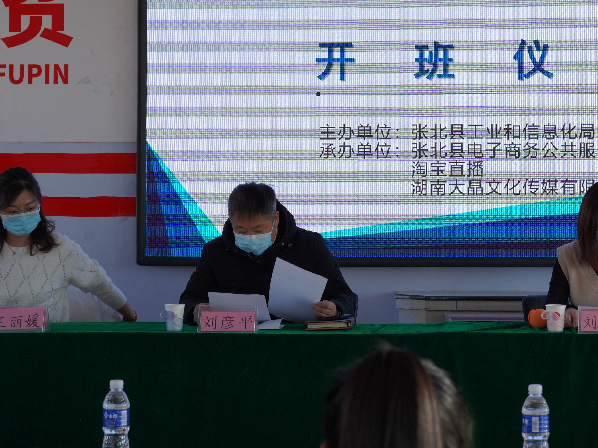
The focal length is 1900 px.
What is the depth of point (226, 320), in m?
6.412
